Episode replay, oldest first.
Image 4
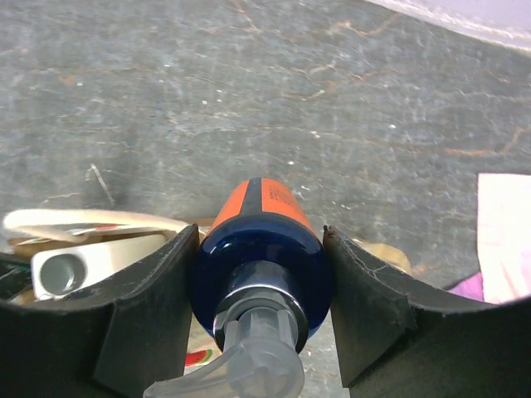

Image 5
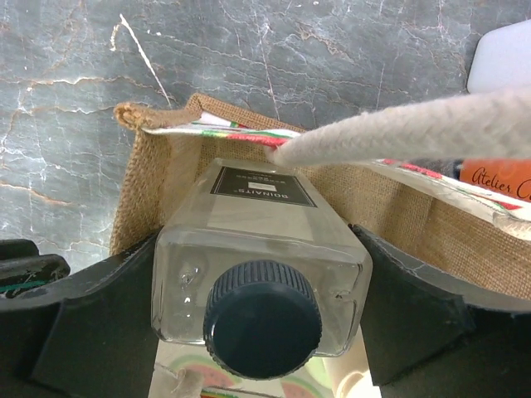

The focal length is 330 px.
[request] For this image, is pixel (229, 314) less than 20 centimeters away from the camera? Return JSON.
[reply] {"value": true}
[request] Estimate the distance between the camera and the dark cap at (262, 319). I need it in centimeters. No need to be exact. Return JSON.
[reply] {"value_cm": 9}
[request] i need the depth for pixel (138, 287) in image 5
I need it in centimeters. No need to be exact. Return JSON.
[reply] {"value_cm": 10}
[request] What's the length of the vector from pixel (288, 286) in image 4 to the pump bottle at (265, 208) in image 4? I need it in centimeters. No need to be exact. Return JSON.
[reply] {"value_cm": 4}
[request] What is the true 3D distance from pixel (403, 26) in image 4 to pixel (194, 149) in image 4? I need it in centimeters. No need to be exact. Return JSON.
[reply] {"value_cm": 35}
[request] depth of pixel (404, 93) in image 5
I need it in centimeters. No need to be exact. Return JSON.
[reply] {"value_cm": 25}
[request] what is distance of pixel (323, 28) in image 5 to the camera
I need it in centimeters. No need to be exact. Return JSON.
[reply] {"value_cm": 23}
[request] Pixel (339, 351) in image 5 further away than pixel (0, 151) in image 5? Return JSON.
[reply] {"value": false}
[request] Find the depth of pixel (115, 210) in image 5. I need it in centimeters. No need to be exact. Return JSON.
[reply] {"value_cm": 26}
